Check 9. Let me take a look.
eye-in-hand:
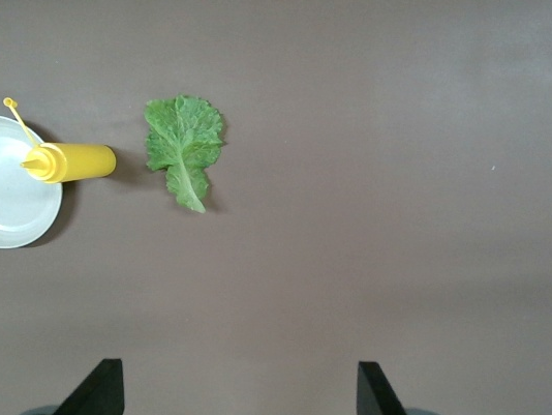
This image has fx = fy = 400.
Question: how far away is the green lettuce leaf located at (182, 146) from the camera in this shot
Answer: 570 millimetres.

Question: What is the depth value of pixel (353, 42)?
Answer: 564 millimetres.

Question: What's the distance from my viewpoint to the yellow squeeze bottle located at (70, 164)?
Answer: 476 millimetres.

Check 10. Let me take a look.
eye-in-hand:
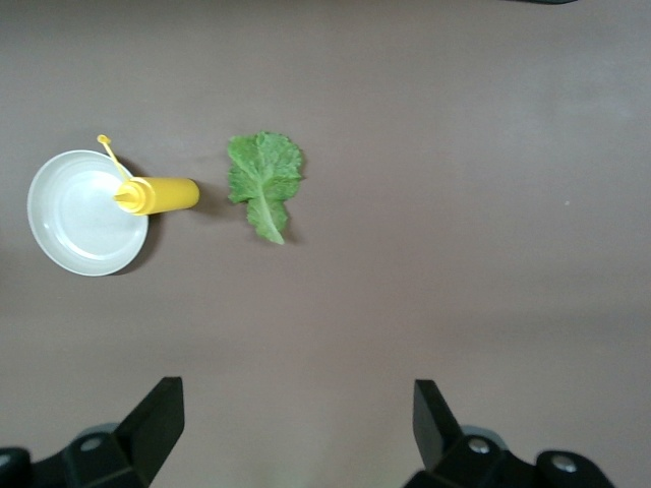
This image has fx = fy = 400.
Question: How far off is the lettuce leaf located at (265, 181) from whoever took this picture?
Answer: 581 millimetres.

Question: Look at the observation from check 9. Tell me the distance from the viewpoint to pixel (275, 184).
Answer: 593 millimetres.

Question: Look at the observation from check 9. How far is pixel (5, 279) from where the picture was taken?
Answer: 632 millimetres.

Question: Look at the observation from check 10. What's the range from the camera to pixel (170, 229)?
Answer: 630 millimetres.

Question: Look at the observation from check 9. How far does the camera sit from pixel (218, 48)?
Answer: 573 millimetres.

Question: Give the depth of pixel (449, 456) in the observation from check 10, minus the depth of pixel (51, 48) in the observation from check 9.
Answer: -481 millimetres.

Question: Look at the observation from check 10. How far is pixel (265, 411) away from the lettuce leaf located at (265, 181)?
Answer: 382 millimetres.

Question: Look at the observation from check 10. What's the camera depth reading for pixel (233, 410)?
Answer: 665 millimetres.

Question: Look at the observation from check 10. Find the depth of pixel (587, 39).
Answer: 534 millimetres.

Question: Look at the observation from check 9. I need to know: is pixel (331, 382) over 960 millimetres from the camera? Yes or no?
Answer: No.

